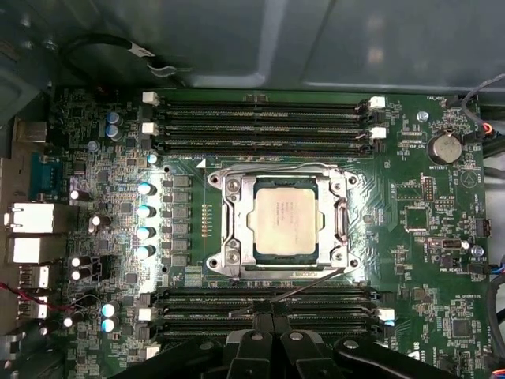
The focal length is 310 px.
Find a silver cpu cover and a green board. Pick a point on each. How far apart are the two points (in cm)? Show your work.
Silver cpu cover: at (282, 221), depth ≈ 20.2 cm
Green board: at (411, 201), depth ≈ 21.6 cm
Gap in the image plane ≈ 9.2 cm
Depth gap = 21.6 - 20.2 = 1.4 cm
Straight-line distance = √(gap in the image plane² + depth gap²) = √(9.2² + 1.4²) = 9.3 cm
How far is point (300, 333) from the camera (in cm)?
11.6
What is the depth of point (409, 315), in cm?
20.9
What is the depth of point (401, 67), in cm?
18.8
